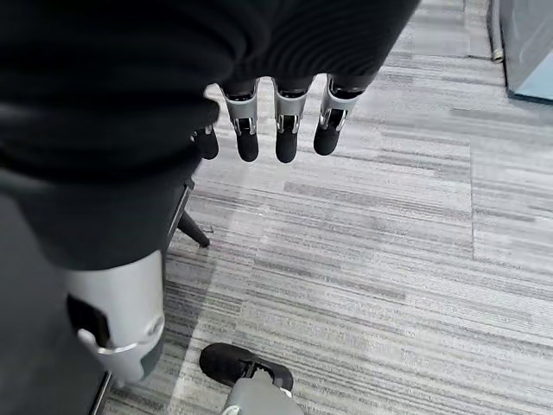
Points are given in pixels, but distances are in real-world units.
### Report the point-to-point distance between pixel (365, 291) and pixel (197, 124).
Close to 590 millimetres.

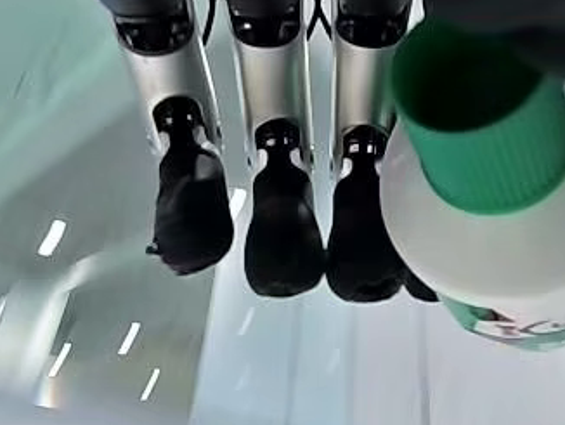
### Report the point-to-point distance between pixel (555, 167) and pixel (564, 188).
Close to 4 millimetres.

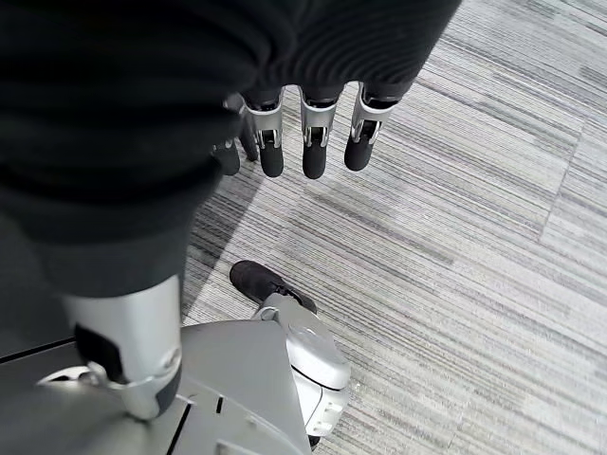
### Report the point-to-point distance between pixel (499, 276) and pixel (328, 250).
Close to 332 millimetres.

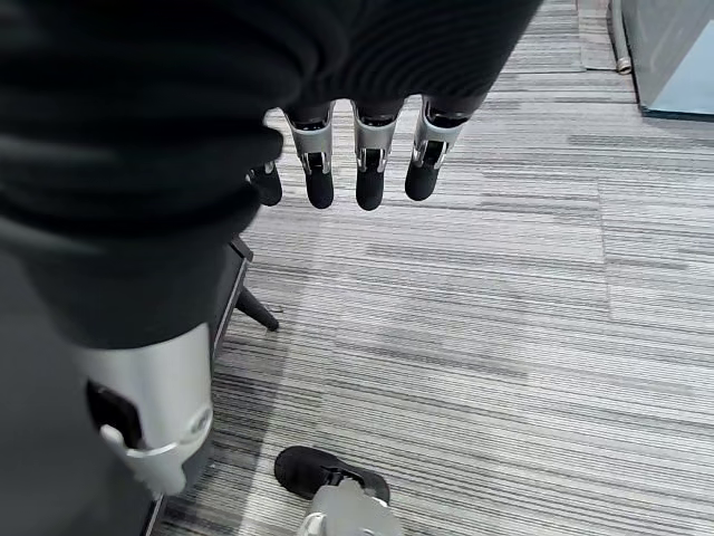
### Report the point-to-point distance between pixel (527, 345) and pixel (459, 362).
Close to 115 millimetres.

